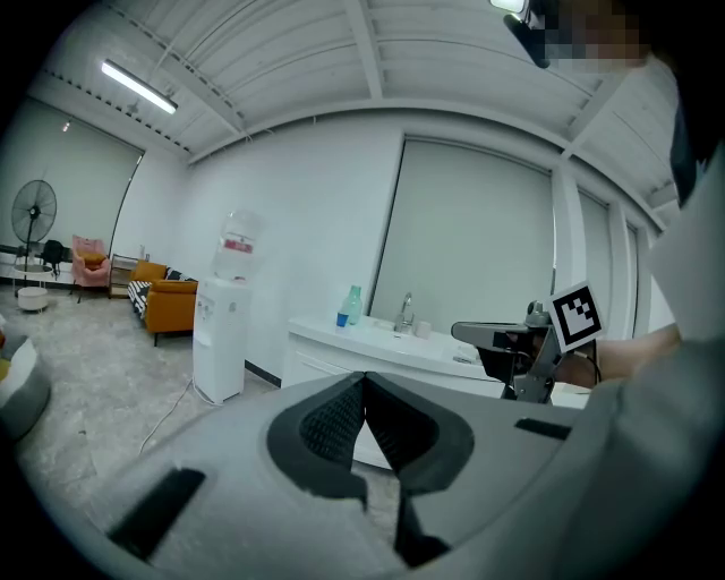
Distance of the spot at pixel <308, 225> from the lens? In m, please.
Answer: 1.334 metres
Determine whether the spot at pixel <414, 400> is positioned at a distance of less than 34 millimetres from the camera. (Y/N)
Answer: N
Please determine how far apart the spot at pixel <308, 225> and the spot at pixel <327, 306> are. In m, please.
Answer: 0.685 metres
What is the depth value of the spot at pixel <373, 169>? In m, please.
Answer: 1.257 metres
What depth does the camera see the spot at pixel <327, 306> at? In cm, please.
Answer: 124.2 centimetres
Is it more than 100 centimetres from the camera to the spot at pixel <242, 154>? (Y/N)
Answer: Y
